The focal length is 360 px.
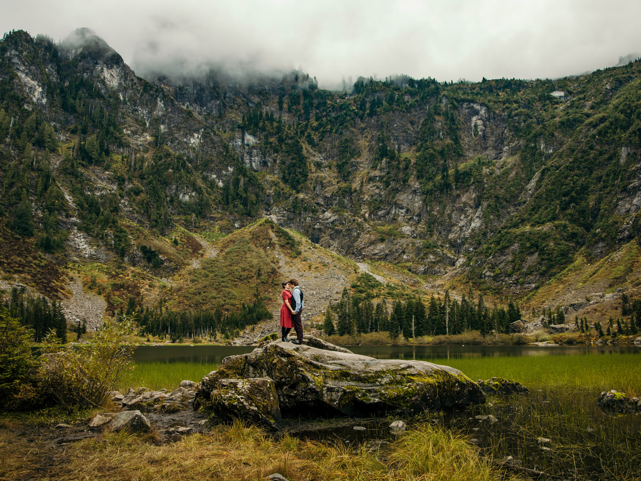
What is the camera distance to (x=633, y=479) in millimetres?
8208

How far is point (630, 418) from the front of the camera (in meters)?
13.4

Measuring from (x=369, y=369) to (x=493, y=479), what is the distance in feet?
26.3

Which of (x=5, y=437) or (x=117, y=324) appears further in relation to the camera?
(x=117, y=324)

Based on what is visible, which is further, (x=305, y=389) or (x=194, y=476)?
(x=305, y=389)

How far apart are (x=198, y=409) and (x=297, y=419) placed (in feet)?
17.4

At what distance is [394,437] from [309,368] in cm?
418

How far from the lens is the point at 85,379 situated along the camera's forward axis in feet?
52.9

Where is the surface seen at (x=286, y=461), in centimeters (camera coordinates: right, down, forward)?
(-81, 535, 867)

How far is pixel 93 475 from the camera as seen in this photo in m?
8.02

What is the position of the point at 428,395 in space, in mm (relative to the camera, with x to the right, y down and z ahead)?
(4807, 6885, 15671)

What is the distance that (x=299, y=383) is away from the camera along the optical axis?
14.3 m

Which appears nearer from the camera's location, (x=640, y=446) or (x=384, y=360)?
(x=640, y=446)

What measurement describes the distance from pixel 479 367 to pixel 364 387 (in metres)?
20.9

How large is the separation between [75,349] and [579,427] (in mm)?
21023

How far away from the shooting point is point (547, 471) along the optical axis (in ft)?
29.6

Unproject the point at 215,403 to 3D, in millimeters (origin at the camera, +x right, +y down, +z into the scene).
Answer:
(-3865, 6042, 13365)

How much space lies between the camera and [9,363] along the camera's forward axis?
14236 mm

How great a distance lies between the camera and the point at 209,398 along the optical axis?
52.8ft

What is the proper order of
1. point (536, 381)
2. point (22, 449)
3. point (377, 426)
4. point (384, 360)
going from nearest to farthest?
point (22, 449)
point (377, 426)
point (384, 360)
point (536, 381)

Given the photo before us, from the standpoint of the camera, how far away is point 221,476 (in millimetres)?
8078

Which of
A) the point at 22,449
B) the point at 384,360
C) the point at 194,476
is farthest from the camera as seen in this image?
the point at 384,360

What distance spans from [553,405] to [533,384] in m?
7.79
